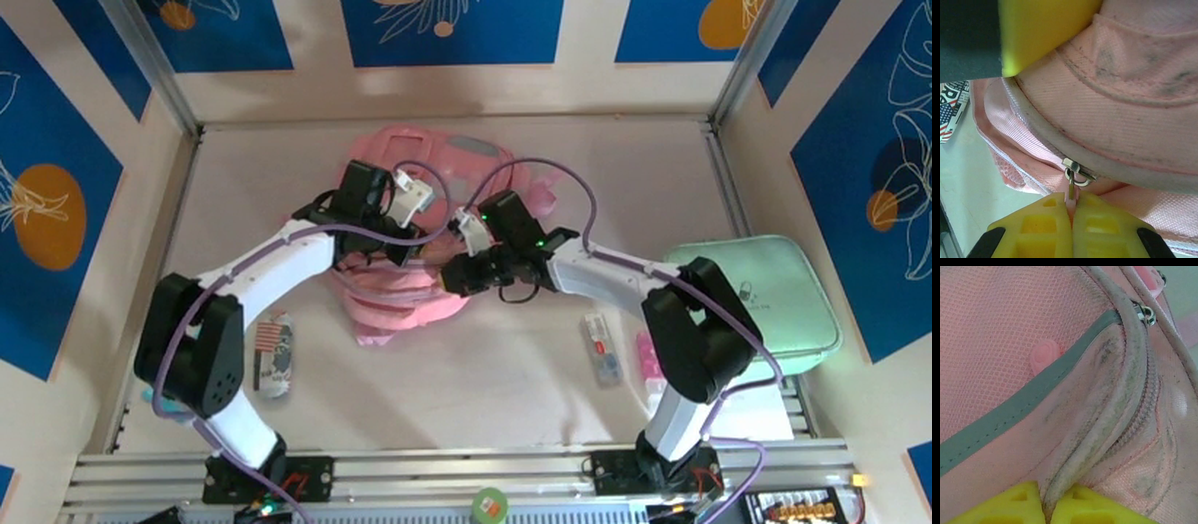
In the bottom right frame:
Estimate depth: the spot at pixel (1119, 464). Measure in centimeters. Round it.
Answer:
9cm
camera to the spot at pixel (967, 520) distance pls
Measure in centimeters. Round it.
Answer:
7cm
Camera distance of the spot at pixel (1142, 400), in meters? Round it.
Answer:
0.10m
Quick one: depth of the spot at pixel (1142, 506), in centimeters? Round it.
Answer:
10cm
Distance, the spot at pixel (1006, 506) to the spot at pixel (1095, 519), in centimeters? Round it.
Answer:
2cm
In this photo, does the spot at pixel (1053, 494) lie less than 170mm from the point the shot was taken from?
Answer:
yes
